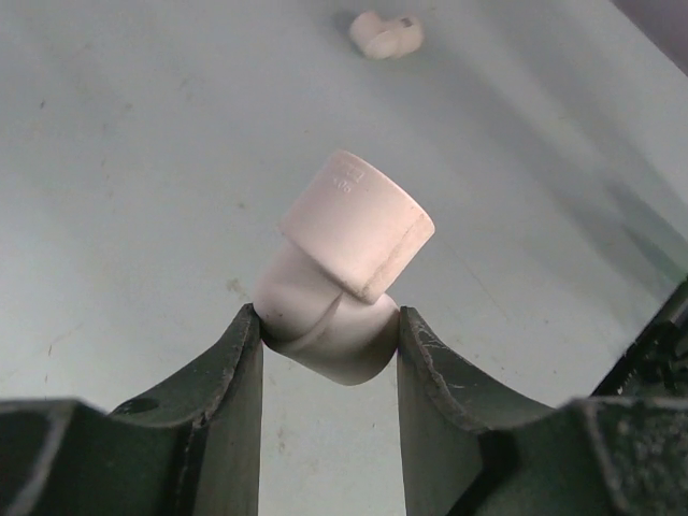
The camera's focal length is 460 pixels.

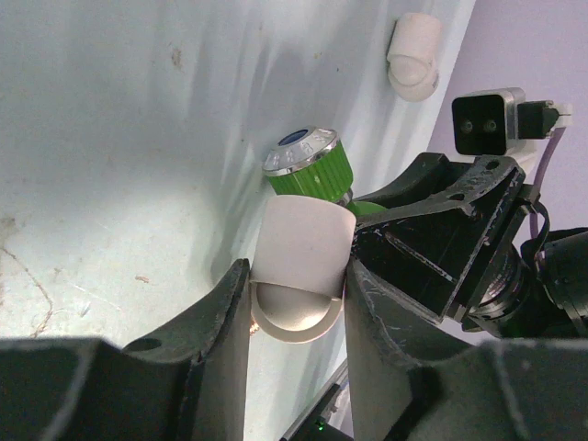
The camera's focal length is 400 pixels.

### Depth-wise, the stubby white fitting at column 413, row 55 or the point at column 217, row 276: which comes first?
The point at column 217, row 276

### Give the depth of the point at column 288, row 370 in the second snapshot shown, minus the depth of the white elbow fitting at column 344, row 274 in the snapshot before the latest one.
23.0 cm

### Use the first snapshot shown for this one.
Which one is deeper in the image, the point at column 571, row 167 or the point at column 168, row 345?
The point at column 571, row 167

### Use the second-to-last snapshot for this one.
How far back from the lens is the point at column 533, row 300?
Around 42.5 cm

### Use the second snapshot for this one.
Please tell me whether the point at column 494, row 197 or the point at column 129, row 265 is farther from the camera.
The point at column 494, row 197

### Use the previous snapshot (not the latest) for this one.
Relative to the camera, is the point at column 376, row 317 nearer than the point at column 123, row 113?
Yes

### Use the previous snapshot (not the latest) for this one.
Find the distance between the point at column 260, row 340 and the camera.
Around 11.0 cm

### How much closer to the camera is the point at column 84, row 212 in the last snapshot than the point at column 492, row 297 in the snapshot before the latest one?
30.3 cm

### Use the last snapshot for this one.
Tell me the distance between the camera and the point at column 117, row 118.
Around 11.4 cm

